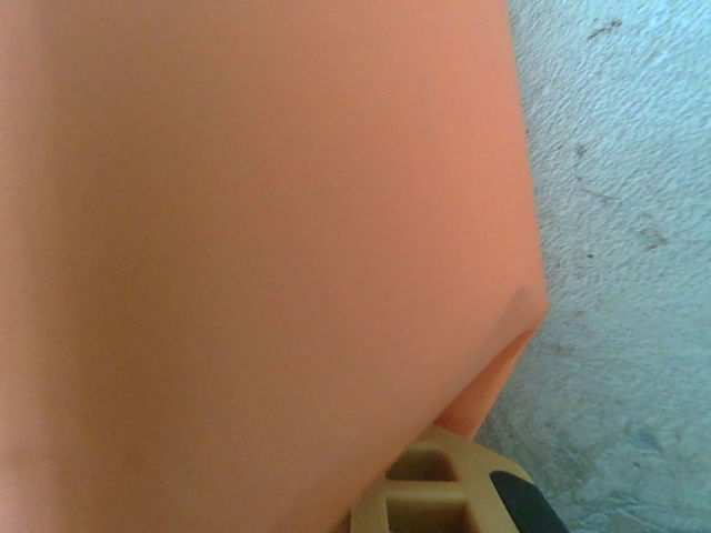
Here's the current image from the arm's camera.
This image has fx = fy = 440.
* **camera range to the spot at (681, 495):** 0.063 metres
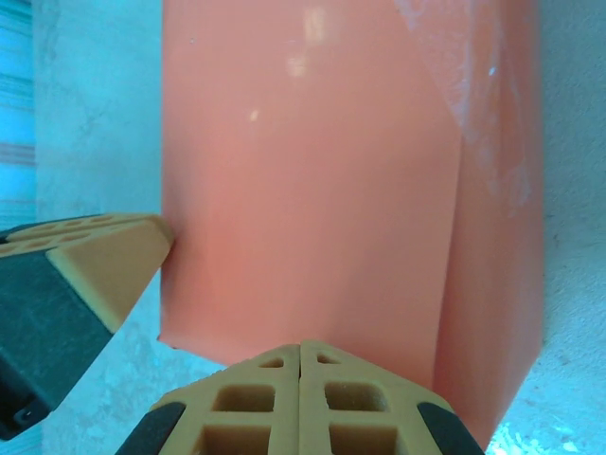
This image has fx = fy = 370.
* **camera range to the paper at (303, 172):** 0.121 metres
